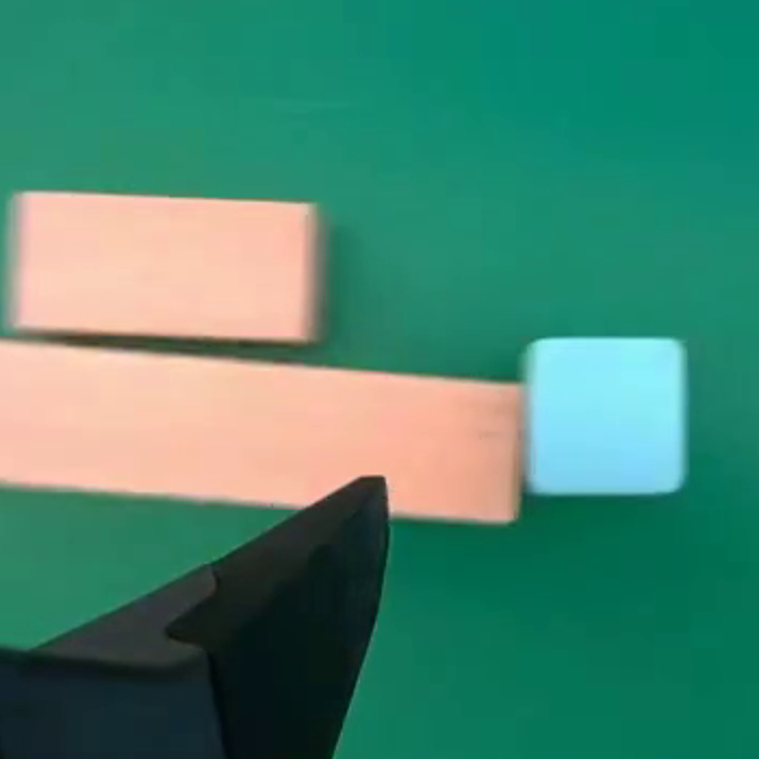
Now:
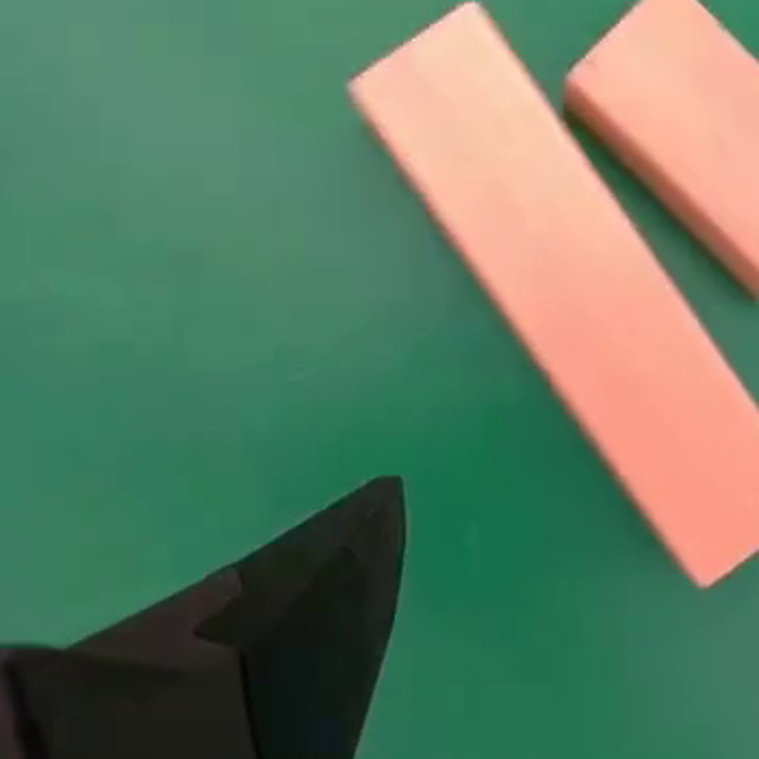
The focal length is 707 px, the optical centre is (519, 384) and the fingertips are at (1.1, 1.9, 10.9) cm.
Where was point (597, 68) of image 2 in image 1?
[37, 304]
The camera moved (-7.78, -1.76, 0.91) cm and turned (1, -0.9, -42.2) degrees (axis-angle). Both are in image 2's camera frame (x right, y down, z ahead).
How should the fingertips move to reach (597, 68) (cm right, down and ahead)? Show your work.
Same point in image 1: (37, 304)
Lens distortion: small
With the camera's turn undone = (37, 304) rotated by (-1, 0.9, 42.2) degrees = (226, 22)
Disparity in x = 226 - 597 = -371 px
Pixels from centre = 226 - 519 = -293 px
Depth = (focal length * move right - pixels from centre * move ahead) / disparity = (707 * (-7.78) - (-293) * 0.91) / (-371) = (-5500.46 - (-266.63)) / (-371) = -5233.83 / (-371) = 14.1 cm
Right of the camera = (x - centre x) * depth / focal length = (597 - 519) * 14.1 / 707 = 1.6 cm
Down from the camera = (y - centre y) * depth / focal length = (68 - 384) * 14.1 / 707 = -6.3 cm
From the fingertips = (right, down, depth) - fingertips = (1.6, -6.3, 14.1) - (1.1, 1.9, 10.9) = (0.5, -8.2, 3.2) cm
Is that point where the fingertips would close? no
